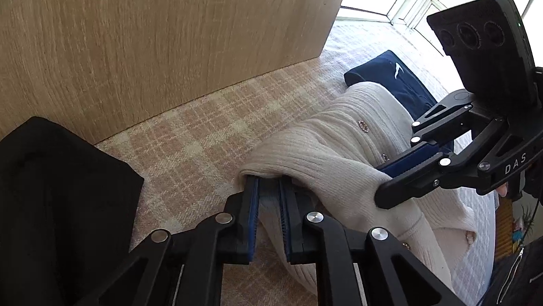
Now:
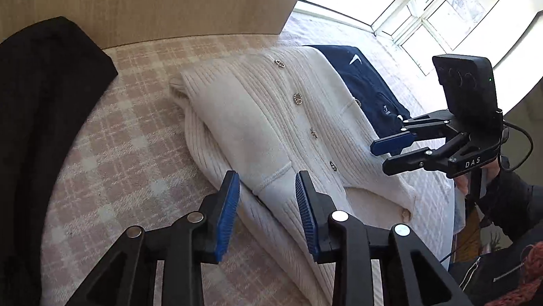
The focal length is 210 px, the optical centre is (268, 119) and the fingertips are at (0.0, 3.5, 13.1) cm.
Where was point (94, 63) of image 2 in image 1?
[108, 176]
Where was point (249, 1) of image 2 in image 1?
[289, 29]
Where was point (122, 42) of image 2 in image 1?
[133, 122]
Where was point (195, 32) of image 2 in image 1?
[228, 83]
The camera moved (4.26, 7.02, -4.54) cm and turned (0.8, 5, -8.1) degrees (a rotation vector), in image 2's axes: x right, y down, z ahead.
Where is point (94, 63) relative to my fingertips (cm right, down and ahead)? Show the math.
Same point in image 1: (108, 176)
Lens distortion: too large to triangulate
Estimated depth ≈ 12.8 cm
Right of the camera ≈ -14.8 cm
Down from the camera ≈ -4.7 cm
Offset = (right, down, depth) − fingertips = (-14.8, -4.7, 12.8) − (0.0, 3.5, 13.1) = (-14.8, -8.2, -0.3) cm
Would closing now pinch that exact spot? no
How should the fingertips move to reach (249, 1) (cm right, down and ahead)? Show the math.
Same point in image 1: (289, 29)
Lens distortion: too large to triangulate
Estimated depth ≈ 25.7 cm
Right of the camera ≈ -2.6 cm
Down from the camera ≈ -16.1 cm
Offset = (right, down, depth) − fingertips = (-2.6, -16.1, 25.7) − (0.0, 3.5, 13.1) = (-2.6, -19.6, 12.6) cm
Would closing now pinch that exact spot? no
